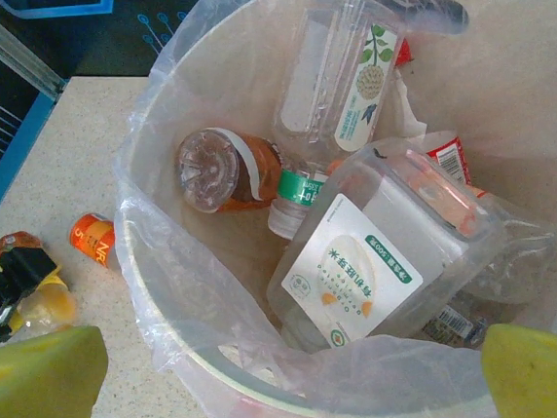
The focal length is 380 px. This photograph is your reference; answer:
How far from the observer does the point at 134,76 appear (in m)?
0.730

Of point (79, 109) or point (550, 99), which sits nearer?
point (550, 99)

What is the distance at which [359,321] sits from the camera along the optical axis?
0.209 metres

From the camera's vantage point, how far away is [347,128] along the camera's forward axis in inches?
9.48

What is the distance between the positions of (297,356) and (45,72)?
0.860m

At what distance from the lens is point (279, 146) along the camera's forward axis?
28.1 cm

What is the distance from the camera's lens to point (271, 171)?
27.1 centimetres

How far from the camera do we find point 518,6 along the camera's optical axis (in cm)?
20.6

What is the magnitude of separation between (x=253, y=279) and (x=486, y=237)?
0.517 feet

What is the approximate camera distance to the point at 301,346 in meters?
0.250

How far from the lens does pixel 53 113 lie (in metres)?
0.757

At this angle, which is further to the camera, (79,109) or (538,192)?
(79,109)

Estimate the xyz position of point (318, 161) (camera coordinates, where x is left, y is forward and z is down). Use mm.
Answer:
(-27, 256, -32)

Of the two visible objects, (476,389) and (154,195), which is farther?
(154,195)

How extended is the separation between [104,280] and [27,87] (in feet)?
1.643

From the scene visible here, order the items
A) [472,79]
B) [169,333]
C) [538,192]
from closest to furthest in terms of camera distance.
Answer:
[169,333], [538,192], [472,79]

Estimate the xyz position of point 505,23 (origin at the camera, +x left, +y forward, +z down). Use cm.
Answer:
(-13.4, 21.8, -10.9)

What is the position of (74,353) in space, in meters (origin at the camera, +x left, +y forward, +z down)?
(0.044, 0.083, 0.031)

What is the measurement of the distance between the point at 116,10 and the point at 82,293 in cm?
43.2

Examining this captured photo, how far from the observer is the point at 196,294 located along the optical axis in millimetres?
196

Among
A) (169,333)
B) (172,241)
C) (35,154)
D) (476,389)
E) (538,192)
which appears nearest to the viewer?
(476,389)

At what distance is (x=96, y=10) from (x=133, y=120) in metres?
0.483
